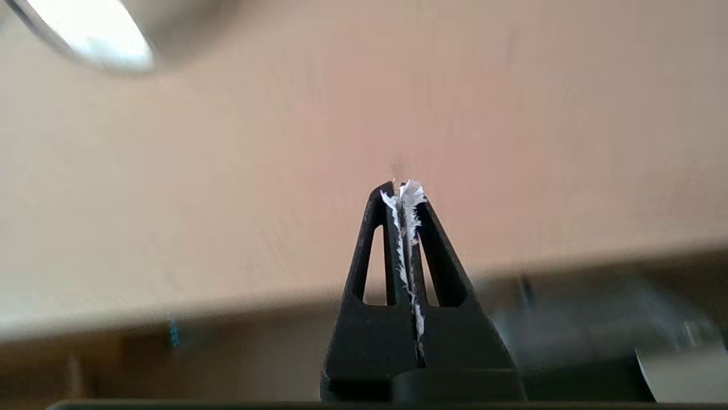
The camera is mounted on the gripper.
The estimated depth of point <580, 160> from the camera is 214 millimeters.
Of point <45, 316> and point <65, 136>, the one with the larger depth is point <65, 136>.
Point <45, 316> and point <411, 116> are 260 millimeters apart.
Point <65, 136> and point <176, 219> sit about 129 millimeters from each other.
